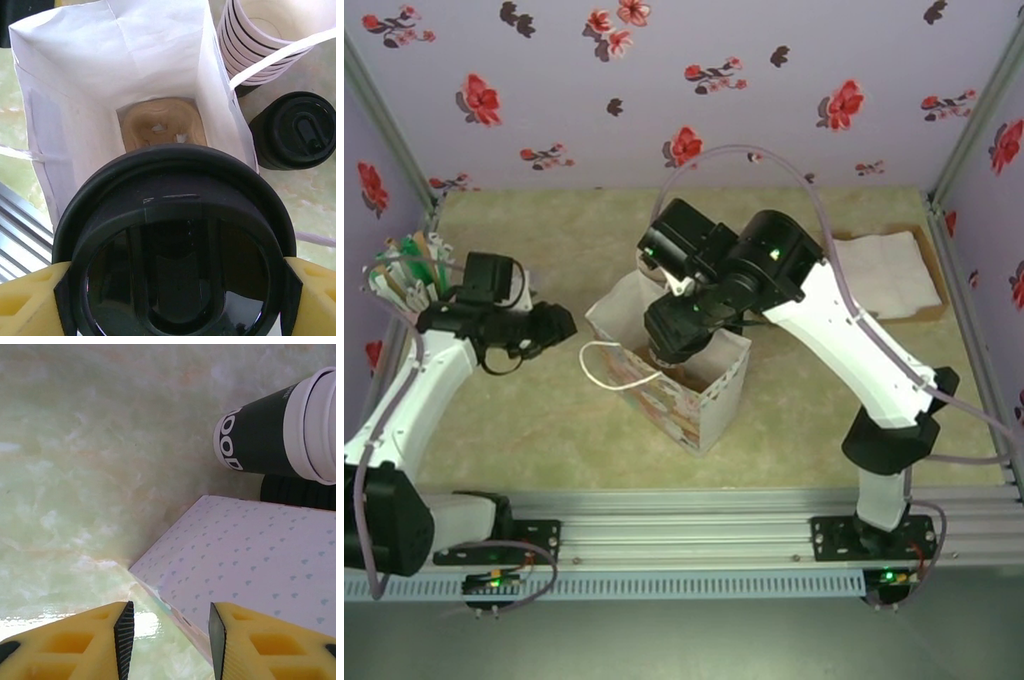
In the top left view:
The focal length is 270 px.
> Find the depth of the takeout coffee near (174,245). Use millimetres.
81
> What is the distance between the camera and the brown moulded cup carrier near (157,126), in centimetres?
39.3
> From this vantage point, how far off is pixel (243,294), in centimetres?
8.4
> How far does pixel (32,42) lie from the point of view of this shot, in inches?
6.6
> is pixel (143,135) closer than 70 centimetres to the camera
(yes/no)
Yes.
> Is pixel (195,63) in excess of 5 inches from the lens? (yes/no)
Yes.
